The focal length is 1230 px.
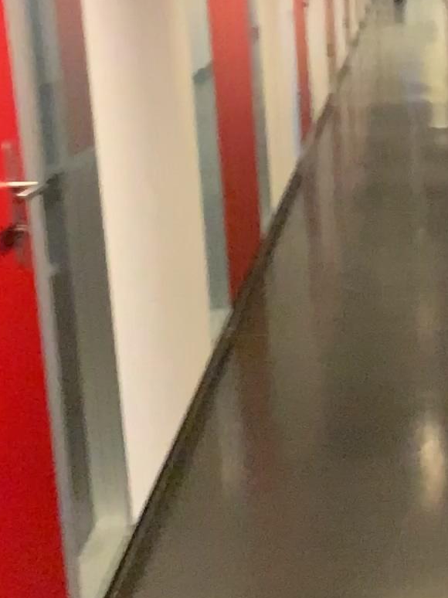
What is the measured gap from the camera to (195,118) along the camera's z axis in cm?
428

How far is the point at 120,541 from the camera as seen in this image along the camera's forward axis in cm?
304

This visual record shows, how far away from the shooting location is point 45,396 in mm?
2642

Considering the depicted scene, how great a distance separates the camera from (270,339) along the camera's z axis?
4.53 meters

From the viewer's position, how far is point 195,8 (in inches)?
170

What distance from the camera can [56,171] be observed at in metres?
2.72

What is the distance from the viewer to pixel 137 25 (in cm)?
346

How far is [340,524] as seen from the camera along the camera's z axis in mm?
3117
